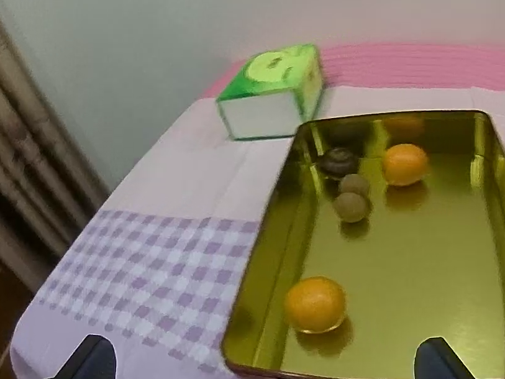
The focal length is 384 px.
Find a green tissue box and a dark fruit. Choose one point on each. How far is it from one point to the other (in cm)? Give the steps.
Green tissue box: at (272, 90), depth ≈ 38.3 cm
Dark fruit: at (337, 163), depth ≈ 32.3 cm
Difference across the image ≈ 10.4 cm
Depth difference = 38.3 - 32.3 = 6.0 cm
Total distance = √(difference across the image² + depth difference²) = √(10.4² + 6.0²) = 12.0 cm
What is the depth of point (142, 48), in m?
0.715
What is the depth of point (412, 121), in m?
0.304
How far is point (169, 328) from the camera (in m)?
0.279
